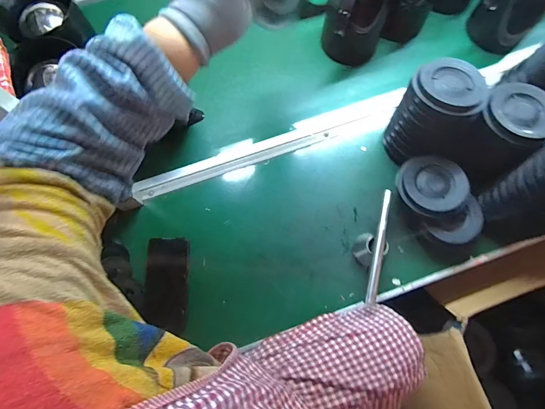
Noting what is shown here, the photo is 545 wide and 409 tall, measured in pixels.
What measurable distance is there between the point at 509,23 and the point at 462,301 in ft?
1.943

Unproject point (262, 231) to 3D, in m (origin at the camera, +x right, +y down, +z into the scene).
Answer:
(-0.019, 0.052, 0.621)

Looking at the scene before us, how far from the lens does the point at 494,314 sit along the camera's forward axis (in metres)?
0.689

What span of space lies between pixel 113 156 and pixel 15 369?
0.198 metres

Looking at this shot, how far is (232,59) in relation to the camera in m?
0.675

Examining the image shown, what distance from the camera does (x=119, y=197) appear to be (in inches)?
13.68

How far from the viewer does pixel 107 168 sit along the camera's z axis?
320 millimetres

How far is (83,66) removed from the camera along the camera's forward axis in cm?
29.9

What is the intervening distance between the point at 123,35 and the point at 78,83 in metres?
0.057

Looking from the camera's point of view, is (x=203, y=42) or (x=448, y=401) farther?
(x=448, y=401)

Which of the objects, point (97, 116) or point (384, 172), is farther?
point (384, 172)

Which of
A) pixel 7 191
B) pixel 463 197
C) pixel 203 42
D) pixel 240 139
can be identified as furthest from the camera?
pixel 240 139

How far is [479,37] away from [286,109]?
477mm

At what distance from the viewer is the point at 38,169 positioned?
27.7 cm

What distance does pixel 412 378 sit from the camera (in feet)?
1.631

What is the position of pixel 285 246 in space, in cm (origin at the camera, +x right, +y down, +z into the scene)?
(2.5, 8.0, 61.0)

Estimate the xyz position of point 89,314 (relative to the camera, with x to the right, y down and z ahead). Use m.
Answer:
(-0.134, 0.080, 0.236)

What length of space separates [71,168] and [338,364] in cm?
43.5

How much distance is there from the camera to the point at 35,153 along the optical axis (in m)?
0.275

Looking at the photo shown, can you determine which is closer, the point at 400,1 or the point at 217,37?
the point at 217,37

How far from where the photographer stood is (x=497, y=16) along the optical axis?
68.8 centimetres

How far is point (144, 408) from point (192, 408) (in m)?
0.041

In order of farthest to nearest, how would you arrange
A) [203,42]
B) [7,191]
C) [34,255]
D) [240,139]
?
[240,139], [203,42], [7,191], [34,255]
